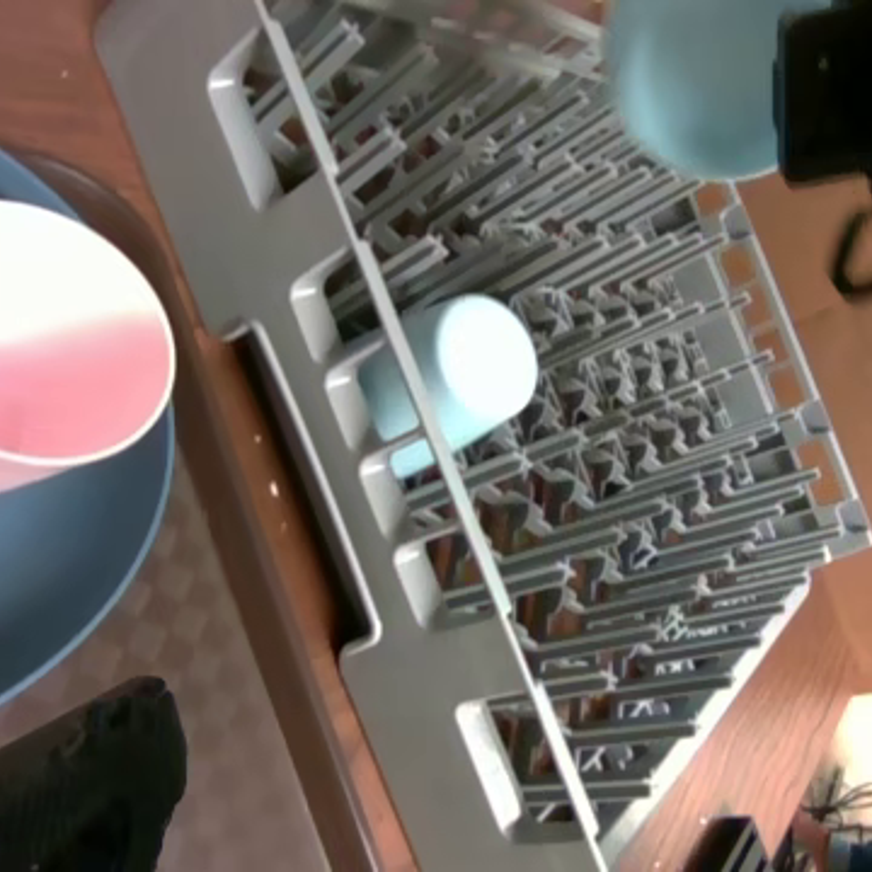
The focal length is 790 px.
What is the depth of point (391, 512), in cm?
33.1
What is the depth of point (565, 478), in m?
0.503
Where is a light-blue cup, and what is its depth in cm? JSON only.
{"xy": [475, 352], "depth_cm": 33.8}
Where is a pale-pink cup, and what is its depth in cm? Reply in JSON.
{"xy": [13, 350], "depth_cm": 24.2}
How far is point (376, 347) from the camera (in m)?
0.319
